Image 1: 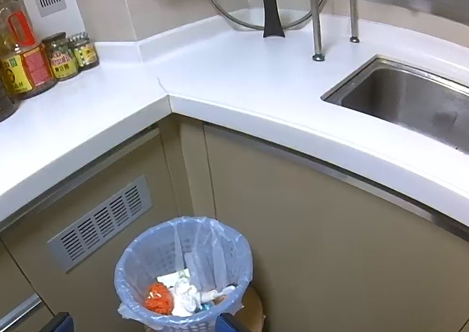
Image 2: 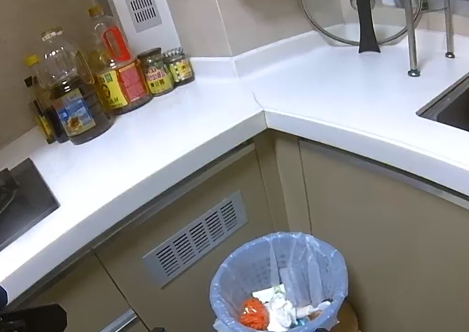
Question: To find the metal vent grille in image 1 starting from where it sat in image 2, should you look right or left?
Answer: left

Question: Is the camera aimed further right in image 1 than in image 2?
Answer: yes

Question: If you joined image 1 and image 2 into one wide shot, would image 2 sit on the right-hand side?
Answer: no

